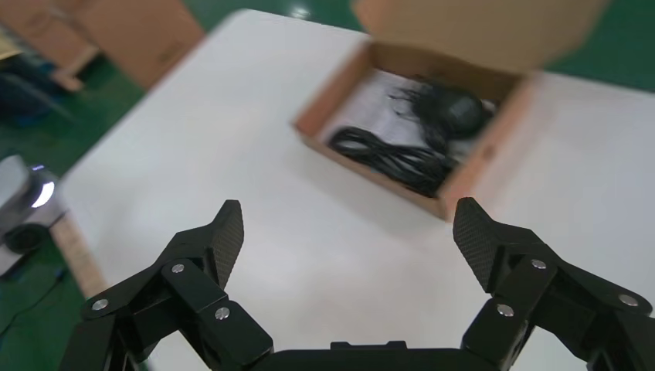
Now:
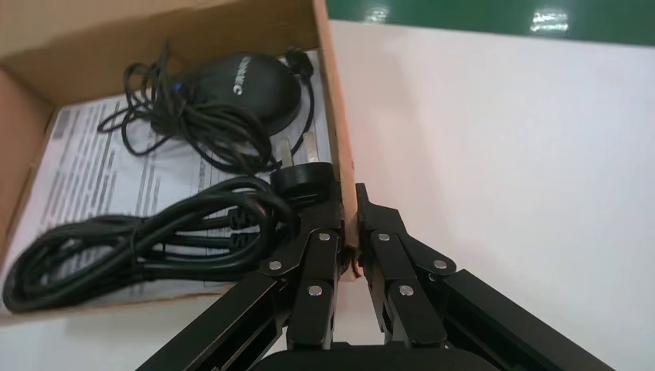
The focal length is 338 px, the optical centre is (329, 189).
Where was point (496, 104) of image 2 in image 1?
[634, 128]
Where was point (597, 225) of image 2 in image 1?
out of view
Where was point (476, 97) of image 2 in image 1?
[621, 122]
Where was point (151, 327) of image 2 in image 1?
[385, 215]
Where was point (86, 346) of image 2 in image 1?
[343, 218]
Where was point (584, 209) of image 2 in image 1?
out of view
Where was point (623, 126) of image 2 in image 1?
out of view
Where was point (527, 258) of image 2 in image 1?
[635, 217]
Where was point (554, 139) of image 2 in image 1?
out of view
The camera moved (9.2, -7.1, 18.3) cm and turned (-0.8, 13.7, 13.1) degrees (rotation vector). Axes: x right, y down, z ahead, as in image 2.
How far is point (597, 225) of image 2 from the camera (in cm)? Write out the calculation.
Same point in image 1: out of view, so can't triangulate
Depth ≈ 17.3 cm
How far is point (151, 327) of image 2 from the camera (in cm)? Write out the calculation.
Same point in image 1: (385, 215)
Lens distortion: small
With the camera's turn undone = (385, 215) rotated by (0.8, -13.7, -13.1) degrees = (308, 206)
Shift in x = 308 - 151 = 157 px
Pixels from centre = 308 - 329 = -21 px
Depth = (focal length * move right - pixels from centre * move ahead) / shift = (338 * 9.2 - (-21) * 18.3) / 157 = (3109.6 - (-384.3)) / 157 = 3493.9 / 157 = 22.3 cm
